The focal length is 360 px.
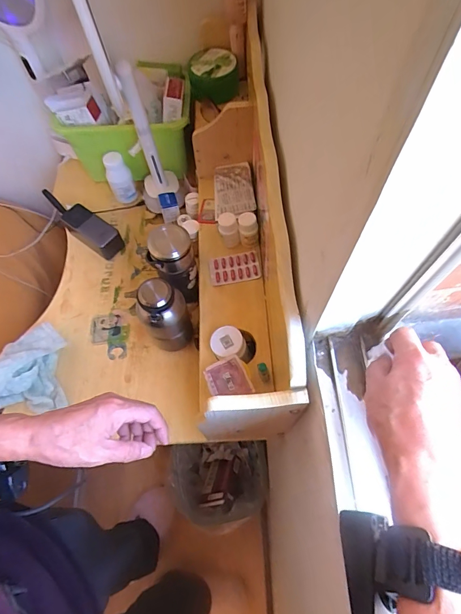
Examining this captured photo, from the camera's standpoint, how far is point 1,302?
0.86m

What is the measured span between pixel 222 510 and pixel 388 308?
78.8 cm

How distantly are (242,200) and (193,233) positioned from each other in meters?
0.11

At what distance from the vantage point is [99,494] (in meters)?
1.12

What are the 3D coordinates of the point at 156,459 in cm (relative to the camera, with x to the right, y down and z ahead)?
(-23.8, 48.7, 114.1)

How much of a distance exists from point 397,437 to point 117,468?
3.592ft

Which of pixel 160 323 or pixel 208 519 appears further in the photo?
pixel 208 519

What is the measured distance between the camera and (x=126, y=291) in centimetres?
70.5

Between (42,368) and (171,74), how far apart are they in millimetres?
590

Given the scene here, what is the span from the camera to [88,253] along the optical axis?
74.2 centimetres

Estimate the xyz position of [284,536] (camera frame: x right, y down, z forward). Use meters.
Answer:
(0.149, 0.634, 0.986)

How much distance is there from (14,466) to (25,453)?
5.0 cm

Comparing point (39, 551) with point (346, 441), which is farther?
point (39, 551)

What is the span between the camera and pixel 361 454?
0.33m

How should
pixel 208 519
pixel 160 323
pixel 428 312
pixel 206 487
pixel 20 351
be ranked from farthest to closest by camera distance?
pixel 206 487
pixel 208 519
pixel 20 351
pixel 160 323
pixel 428 312

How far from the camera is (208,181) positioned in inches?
27.57

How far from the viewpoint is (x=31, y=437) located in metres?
0.34

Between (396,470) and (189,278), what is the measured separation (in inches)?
17.57

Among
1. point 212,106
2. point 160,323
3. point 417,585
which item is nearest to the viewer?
point 417,585

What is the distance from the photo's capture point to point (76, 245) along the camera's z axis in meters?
0.75

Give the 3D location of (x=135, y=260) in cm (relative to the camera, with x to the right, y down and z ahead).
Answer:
(-19.6, -9.7, 73.9)

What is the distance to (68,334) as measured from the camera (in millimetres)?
694

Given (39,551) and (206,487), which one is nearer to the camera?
(39,551)
